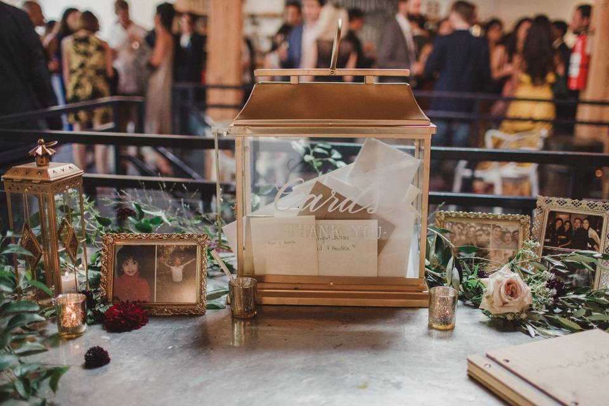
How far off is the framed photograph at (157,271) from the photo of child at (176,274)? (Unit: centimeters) About 3.5 cm.
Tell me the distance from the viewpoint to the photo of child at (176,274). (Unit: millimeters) About 1420 mm.
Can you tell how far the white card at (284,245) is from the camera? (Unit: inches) About 56.7 in.
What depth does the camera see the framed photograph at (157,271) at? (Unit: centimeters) About 142.0 cm.
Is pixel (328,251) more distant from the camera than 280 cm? No.
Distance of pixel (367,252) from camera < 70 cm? No.
